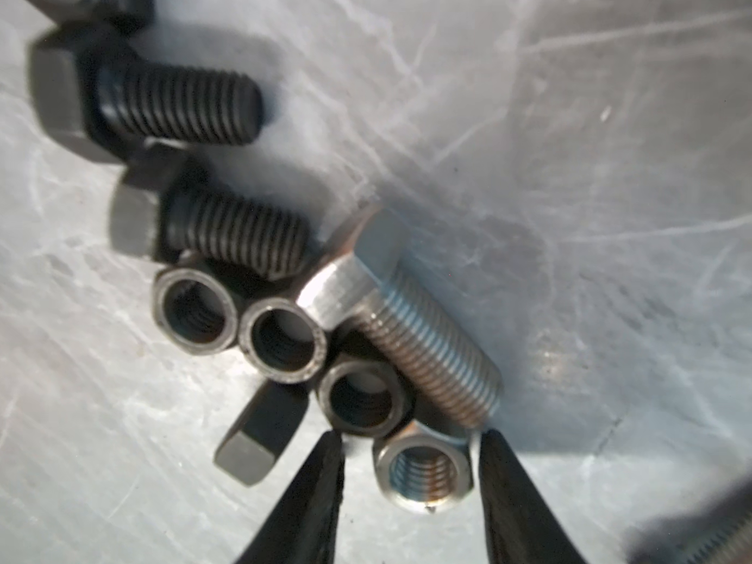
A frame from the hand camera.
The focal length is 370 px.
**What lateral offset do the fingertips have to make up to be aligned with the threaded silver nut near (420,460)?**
Right by 3 millimetres.

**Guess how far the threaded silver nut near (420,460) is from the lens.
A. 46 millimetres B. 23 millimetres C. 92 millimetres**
C. 92 millimetres

